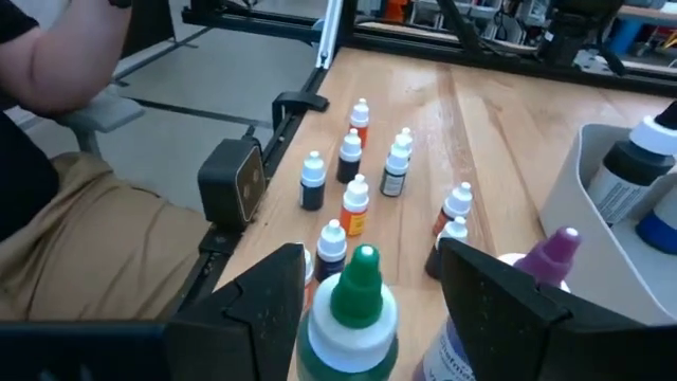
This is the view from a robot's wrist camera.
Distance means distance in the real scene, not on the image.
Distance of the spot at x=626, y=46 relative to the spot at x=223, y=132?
3.355 metres

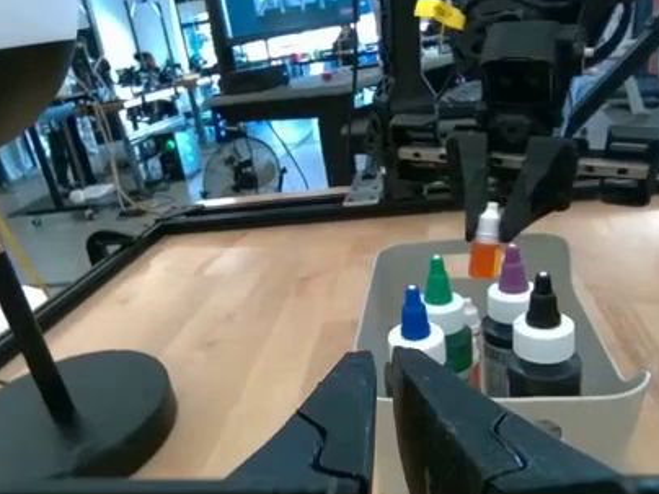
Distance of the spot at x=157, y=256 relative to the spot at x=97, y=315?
0.167 metres

